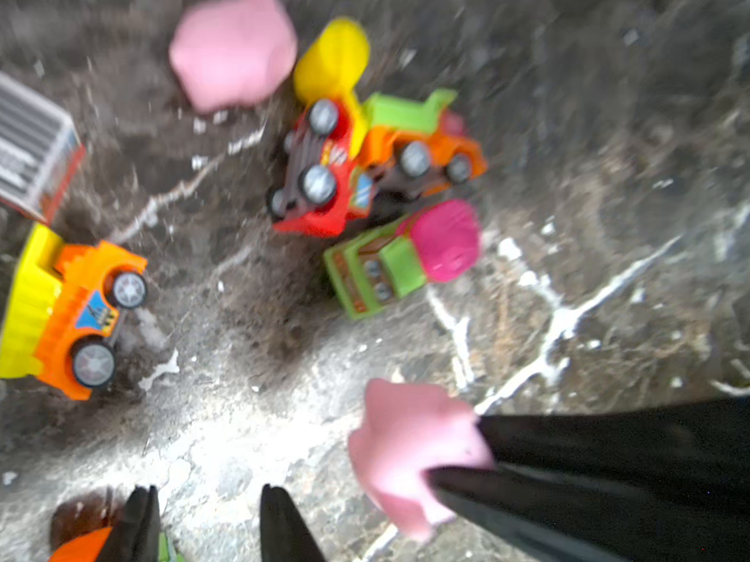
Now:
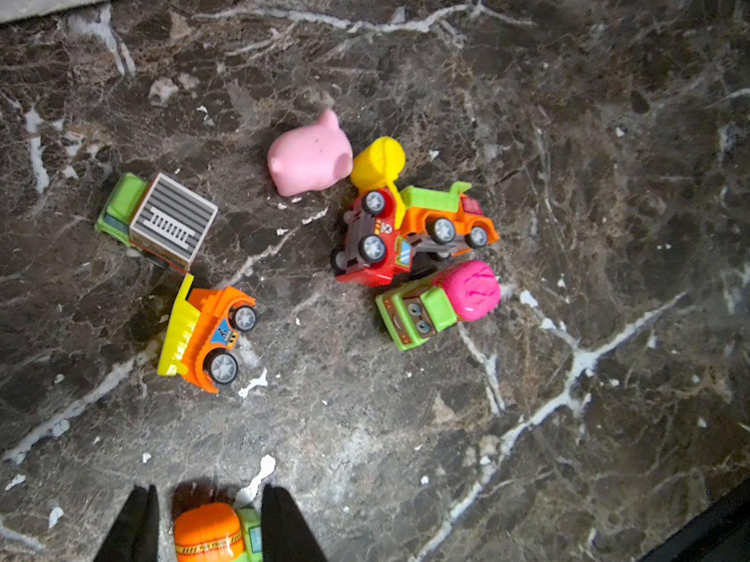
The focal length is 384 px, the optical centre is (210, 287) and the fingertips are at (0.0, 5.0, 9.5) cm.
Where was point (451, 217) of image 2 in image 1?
[427, 139]
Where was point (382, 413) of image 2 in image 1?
[327, 397]
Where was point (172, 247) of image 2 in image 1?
out of view
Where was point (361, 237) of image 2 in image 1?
[303, 168]
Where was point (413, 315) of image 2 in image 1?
[370, 275]
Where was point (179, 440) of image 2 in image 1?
[56, 452]
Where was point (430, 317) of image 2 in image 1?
[391, 277]
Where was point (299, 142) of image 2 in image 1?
[216, 25]
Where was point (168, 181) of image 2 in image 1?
out of view
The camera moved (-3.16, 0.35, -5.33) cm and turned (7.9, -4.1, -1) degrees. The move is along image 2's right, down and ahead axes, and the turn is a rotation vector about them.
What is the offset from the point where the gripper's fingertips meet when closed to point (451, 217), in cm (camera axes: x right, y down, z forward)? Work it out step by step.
In image 1: (427, 139)
Lens distortion: small, but non-square pixels can throw off triangulation
Estimated depth ≈ 19.9 cm
Right of the camera ≈ 12.6 cm
Down from the camera ≈ -3.4 cm
From the fingertips = (right, down, depth) - fingertips = (12.6, -3.4, 19.9) - (0.0, 5.0, 9.5) = (12.6, -8.4, 10.4) cm
Between the fingers? no
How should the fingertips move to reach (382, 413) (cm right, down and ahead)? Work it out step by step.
In image 1: (327, 397)
Lens distortion: small
Without the rotation = (327, 397) rotated by (-7.9, 4.1, 1) degrees = (362, 463)
Disparity in y = 463 - 413 = 50 px
Pixels from centre = 463 - 287 = 176 px
Depth = (focal length · move down - pixels from centre · move ahead) / disparity = (384 · 0.35 - 176 · (-5.33)) / 50 = (134.4 - (-938.08)) / 50 = 1072.48 / 50 = 21.4 cm
Right of the camera ≈ 9.6 cm
Down from the camera ≈ 6.6 cm
From the fingertips = (right, down, depth) - fingertips = (9.6, 6.6, 21.4) - (0.0, 5.0, 9.5) = (9.6, 1.6, 11.9) cm
Between the fingers? no
